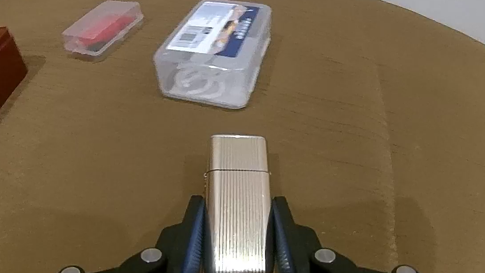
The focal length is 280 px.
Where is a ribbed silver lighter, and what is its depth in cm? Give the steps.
Position in the image: (238, 223)
Opposite edges: (205, 228), (270, 228)
Apparent size = 270 - 205 = 65 px
Physical size ~ 2.5 cm
Depth = focal length * physical size / apparent size = 280 * 2.5 / 65 = 10.8 cm
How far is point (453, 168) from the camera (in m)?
0.131
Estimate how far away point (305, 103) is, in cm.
16.3
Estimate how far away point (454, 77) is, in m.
0.187
